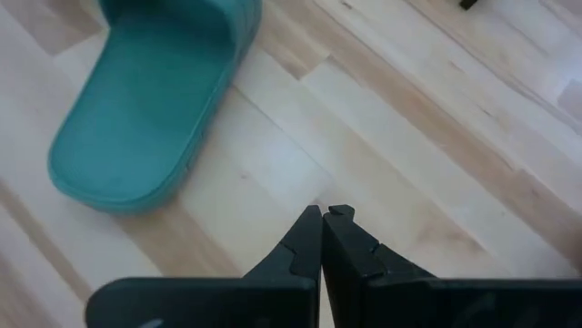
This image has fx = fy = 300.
What depth does the camera see point (549, 200) at? No need to be exact. Reply in plain English.
=> The estimated depth of point (549, 200) from the camera is 25 centimeters.
What depth does the camera see point (252, 227) at? No need to be exact. Reply in plain English.
=> The estimated depth of point (252, 227) from the camera is 21 centimeters.
What depth does the camera see point (258, 34) at? No need to be exact. Reply in plain English.
=> The estimated depth of point (258, 34) from the camera is 27 centimeters.
What depth does the camera see point (219, 229) at? No need to be exact. Reply in plain English.
=> The estimated depth of point (219, 229) from the camera is 21 centimeters.
What depth does the camera see point (306, 193) at? No need to be exact. Reply in plain English.
=> The estimated depth of point (306, 193) from the camera is 23 centimeters.
